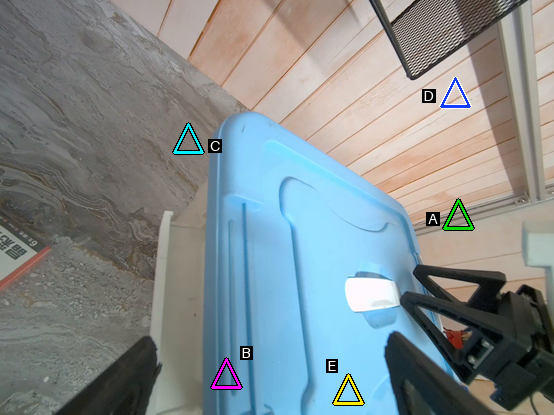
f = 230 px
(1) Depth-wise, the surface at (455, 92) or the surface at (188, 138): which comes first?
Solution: The surface at (188, 138)
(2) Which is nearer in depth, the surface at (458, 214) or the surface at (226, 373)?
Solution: The surface at (226, 373)
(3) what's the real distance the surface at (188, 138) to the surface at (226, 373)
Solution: 313 millimeters
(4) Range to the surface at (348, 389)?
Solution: 144 millimeters
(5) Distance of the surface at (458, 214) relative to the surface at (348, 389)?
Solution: 901 millimeters
